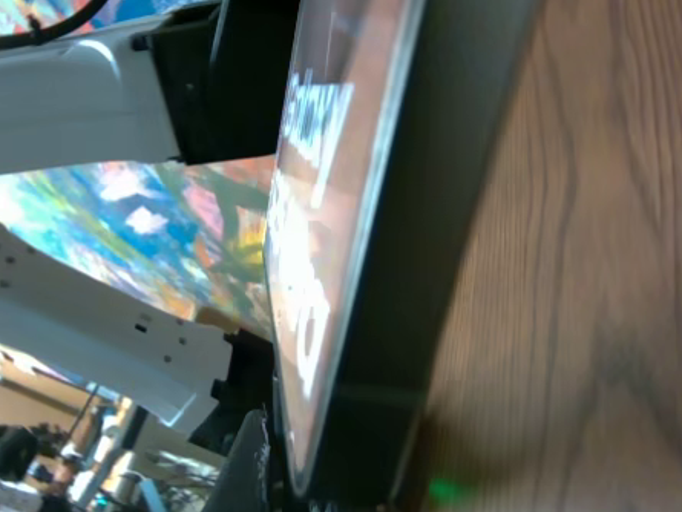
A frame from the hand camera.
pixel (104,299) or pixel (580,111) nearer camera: pixel (104,299)
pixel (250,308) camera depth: 146.8 centimeters
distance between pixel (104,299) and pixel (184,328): 5.6 centimeters
